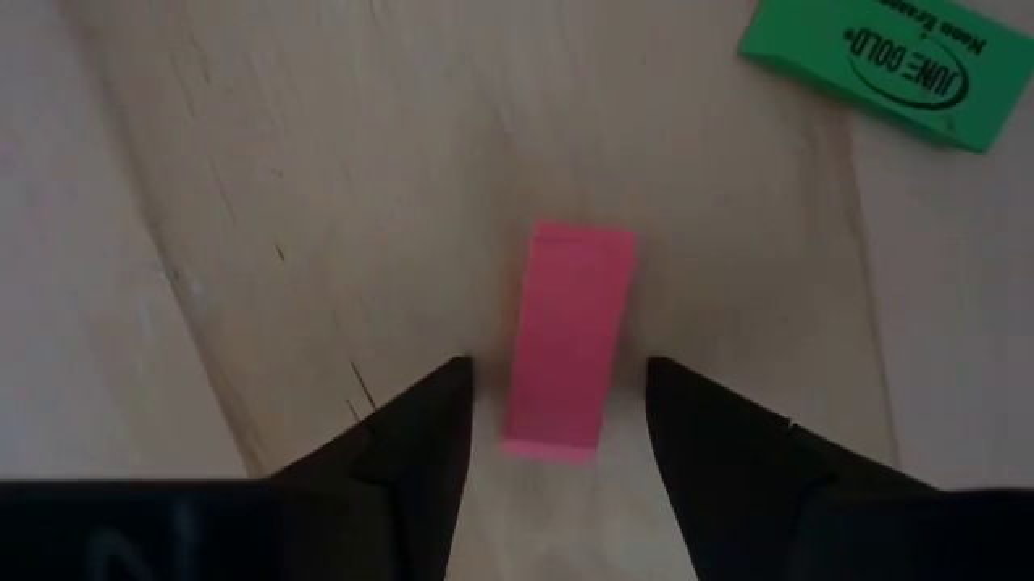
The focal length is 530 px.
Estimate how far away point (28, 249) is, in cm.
10.2
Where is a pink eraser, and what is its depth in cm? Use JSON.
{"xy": [566, 341], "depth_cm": 10.2}
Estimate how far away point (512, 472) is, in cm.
11.2
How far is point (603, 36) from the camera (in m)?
0.10
